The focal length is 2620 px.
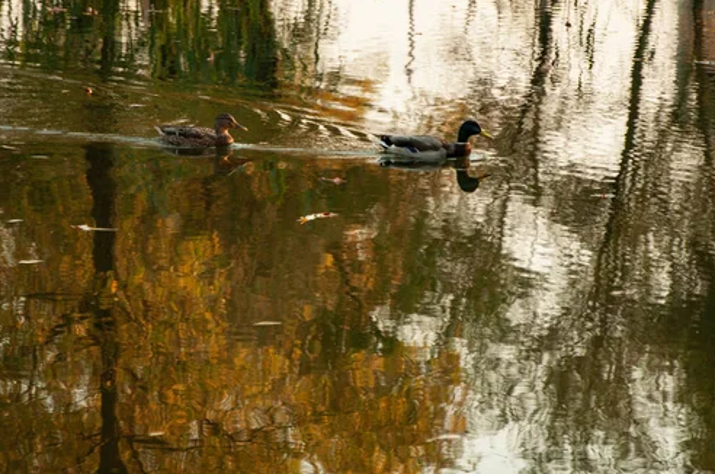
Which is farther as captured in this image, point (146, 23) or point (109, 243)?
point (146, 23)

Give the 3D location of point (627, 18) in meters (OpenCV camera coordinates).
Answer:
(3.95, -3.20, 38.40)

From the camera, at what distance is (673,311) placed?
16371 millimetres

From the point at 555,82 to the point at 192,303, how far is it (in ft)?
48.5

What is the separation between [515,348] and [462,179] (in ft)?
25.4

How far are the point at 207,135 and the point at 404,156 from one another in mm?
1760

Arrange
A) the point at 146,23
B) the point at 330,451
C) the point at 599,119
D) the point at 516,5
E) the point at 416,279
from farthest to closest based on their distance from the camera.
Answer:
the point at 516,5 > the point at 146,23 > the point at 599,119 > the point at 416,279 > the point at 330,451

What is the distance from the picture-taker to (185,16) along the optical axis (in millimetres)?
34470

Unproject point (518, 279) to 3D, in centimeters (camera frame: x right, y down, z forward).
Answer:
(106, 28, 1732)

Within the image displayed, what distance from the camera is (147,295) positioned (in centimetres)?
1593

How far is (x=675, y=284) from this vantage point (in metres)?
17.4

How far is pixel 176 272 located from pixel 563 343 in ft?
9.20

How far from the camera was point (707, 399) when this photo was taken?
45.6 feet

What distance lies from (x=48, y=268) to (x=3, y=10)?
57.3 ft

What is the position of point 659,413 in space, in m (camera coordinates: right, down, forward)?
(1.57, 0.92, 13.65)

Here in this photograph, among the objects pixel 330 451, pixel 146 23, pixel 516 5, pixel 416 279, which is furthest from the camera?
pixel 516 5

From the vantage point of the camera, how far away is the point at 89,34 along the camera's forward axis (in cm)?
3178

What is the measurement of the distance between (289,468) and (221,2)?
25.5 meters

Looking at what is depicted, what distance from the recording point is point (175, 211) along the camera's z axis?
1937cm

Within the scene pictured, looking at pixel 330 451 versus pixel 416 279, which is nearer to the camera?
pixel 330 451

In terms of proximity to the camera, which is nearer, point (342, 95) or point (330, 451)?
point (330, 451)

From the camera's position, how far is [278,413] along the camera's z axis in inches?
515

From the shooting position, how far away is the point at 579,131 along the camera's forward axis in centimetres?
2583
